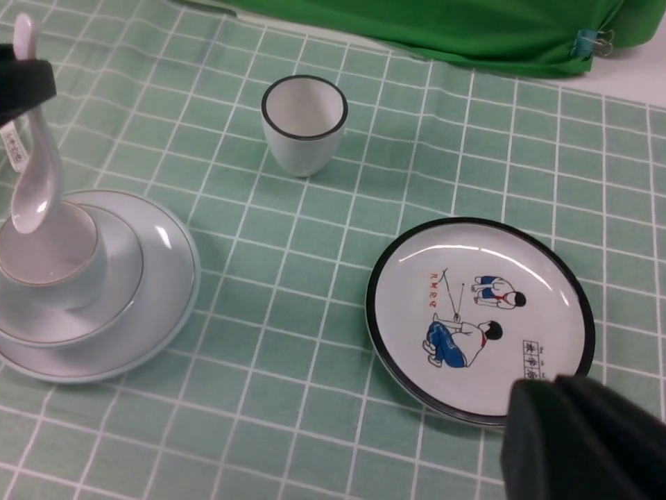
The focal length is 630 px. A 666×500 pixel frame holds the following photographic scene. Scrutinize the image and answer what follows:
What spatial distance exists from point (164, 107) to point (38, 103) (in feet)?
0.92

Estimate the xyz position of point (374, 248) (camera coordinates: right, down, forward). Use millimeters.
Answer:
(39, -2, 582)

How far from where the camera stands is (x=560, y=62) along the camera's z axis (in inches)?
27.92

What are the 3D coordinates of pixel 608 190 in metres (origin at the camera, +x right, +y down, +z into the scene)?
(0.276, -0.059, 0.638)

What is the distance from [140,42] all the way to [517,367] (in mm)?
511

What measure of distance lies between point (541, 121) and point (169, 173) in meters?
0.39

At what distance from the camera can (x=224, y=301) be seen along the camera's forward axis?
1.781ft

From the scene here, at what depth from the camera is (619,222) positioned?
0.62 metres

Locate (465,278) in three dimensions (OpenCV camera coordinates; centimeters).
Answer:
(11.9, 2.6, 56.5)

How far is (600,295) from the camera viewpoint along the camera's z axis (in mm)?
574

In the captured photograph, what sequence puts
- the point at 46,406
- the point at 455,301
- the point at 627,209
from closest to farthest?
the point at 46,406, the point at 455,301, the point at 627,209

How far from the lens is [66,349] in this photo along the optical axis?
1.583 feet

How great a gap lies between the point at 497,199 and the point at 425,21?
0.747ft

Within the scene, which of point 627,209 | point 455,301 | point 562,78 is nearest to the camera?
point 455,301

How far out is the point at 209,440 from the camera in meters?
0.48

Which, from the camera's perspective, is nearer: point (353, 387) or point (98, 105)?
point (353, 387)

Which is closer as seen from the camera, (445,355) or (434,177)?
(445,355)

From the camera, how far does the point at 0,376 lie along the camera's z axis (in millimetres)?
491

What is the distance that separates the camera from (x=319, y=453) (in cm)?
48.2

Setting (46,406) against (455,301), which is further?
(455,301)

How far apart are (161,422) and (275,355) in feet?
0.34

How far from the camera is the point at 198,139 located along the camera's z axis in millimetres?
632

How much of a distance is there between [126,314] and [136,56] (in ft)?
1.04
